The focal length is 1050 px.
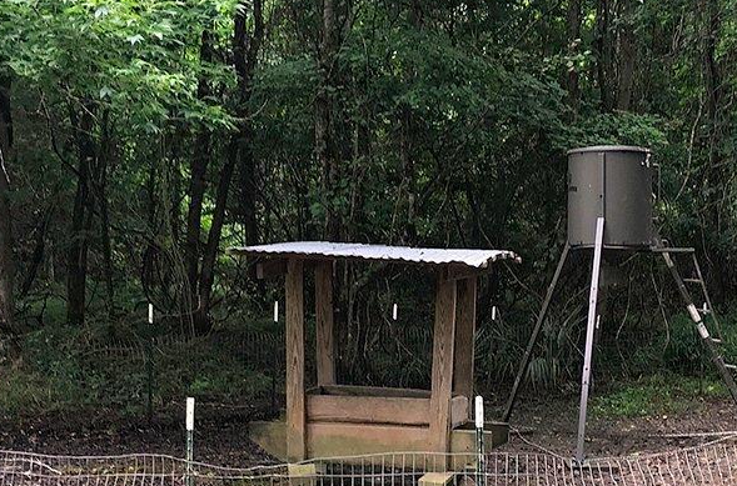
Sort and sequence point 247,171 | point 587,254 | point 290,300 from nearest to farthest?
1. point 290,300
2. point 587,254
3. point 247,171

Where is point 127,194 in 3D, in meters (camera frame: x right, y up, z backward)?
(-3.06, 0.60, -13.79)

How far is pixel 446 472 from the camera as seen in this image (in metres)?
7.32

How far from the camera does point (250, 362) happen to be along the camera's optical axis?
12.2 meters

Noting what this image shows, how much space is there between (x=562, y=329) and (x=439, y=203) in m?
2.12

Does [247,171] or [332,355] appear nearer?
[332,355]

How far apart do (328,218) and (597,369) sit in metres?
3.85

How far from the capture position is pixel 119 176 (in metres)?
13.6

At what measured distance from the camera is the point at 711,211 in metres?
13.4

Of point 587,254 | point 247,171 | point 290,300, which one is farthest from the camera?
point 247,171

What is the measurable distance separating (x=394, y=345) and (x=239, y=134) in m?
3.02

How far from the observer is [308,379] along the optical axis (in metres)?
9.86

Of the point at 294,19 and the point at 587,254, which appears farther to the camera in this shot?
the point at 294,19

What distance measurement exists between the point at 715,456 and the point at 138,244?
350 inches

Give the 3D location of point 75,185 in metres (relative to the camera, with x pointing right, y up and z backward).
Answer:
(-3.46, 0.66, -12.91)

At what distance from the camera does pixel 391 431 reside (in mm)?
7629

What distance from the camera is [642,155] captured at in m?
8.64

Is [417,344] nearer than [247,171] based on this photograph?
Yes

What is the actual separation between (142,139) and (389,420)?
585 centimetres

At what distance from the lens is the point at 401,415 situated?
7.69 m

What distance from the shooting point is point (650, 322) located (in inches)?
498

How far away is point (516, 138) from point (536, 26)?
127 centimetres

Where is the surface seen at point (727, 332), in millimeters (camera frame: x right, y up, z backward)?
(4442, -1104, -12611)
